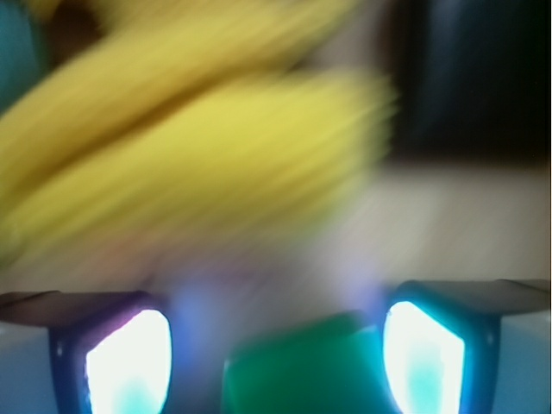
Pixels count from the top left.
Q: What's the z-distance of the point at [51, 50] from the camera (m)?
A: ~0.081 m
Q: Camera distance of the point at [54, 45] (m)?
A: ~0.081 m
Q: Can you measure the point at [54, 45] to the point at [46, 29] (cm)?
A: ~0.7 cm
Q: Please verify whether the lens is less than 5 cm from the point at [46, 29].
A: no
